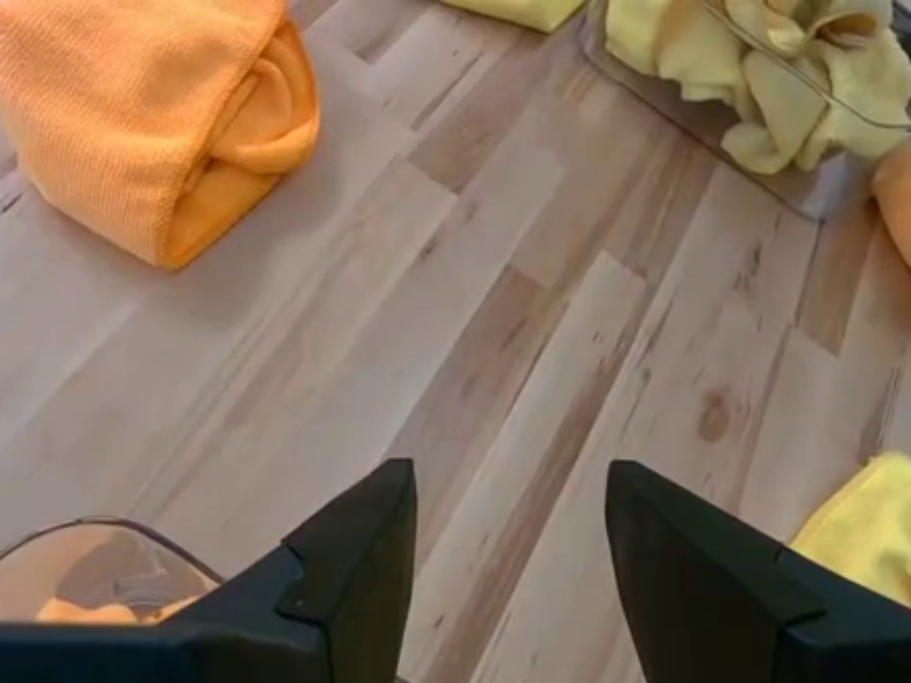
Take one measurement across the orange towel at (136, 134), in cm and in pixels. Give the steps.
Actual span ~ 13.9 cm
Edges: (7, 134), (315, 134)
Span in the image = 315 - 7 = 308 px
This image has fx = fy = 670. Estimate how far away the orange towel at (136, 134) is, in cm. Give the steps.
Depth = focal length * actual span / span in the image = 670 * 13.9 / 308 = 30.2 cm
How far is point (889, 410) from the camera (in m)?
0.444
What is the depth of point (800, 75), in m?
0.422
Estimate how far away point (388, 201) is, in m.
0.377
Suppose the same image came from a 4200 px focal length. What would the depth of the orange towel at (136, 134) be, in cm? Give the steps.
Depth = focal length * actual span / span in the image = 4200 * 13.9 / 308 = 189.5 cm
